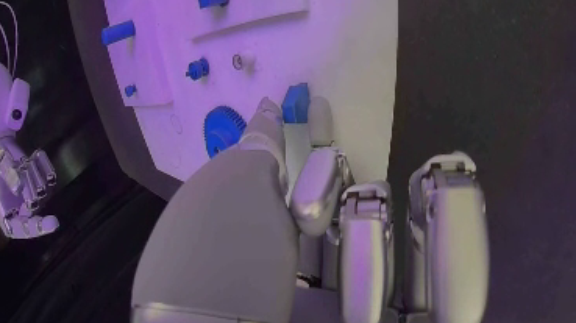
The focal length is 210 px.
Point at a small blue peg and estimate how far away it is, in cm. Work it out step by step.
Pixel: (295, 103)
Endpoints: (295, 85), (295, 122)
Size in pixels = 122 - 85 = 37 px
True size ≈ 2.4 cm
Depth = focal length * true size / size in pixels = 210 * 2.4 / 37 = 13.6 cm
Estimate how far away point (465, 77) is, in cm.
9.6
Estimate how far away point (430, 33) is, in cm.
9.7
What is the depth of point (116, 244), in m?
0.65
